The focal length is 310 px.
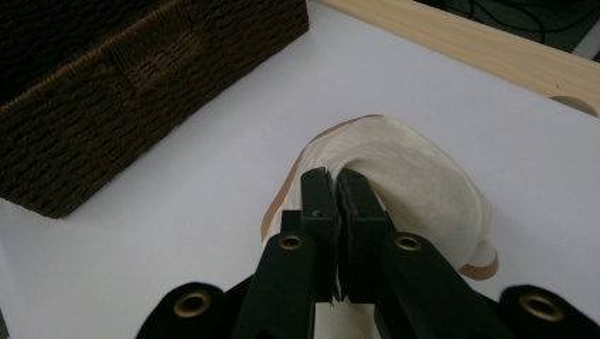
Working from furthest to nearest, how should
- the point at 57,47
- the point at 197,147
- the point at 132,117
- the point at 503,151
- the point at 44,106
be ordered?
the point at 57,47 > the point at 197,147 > the point at 132,117 > the point at 503,151 > the point at 44,106

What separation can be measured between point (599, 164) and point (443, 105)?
135mm

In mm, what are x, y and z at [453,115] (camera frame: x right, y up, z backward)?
(155, 55, -309)

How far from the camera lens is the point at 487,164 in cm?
27.7

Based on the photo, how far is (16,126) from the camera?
248mm

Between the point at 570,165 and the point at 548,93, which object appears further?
the point at 548,93

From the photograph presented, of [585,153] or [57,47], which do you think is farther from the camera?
[57,47]

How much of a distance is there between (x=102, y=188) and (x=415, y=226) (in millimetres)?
338

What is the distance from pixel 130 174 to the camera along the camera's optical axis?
1.124 feet

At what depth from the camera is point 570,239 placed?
23.6 centimetres

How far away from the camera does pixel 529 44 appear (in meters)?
0.363

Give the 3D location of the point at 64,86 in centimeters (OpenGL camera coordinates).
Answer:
(-19.6, 6.9, -25.4)

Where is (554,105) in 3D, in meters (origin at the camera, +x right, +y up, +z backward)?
(0.245, 0.062, -0.294)

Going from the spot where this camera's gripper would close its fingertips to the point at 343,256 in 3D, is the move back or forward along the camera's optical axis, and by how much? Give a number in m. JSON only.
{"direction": "back", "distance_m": 0.032}

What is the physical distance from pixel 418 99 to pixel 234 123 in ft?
0.668

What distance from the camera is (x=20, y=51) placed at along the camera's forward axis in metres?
0.418

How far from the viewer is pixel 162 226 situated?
30.3 centimetres

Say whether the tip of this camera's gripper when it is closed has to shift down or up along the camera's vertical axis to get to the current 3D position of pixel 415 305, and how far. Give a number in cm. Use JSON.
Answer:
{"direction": "down", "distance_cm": 1.7}

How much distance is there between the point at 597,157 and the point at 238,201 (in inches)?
12.65

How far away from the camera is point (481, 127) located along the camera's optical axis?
296mm

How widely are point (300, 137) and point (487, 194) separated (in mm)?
181

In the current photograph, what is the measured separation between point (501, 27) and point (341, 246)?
1.590 metres

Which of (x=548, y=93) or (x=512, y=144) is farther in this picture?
(x=548, y=93)

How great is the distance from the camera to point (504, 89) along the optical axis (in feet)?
1.025

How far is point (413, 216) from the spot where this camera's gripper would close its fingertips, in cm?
4.9

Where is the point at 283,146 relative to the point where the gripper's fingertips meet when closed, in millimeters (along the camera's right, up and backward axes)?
(-26, 31, -213)

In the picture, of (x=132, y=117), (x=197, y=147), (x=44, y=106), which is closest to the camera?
(x=44, y=106)
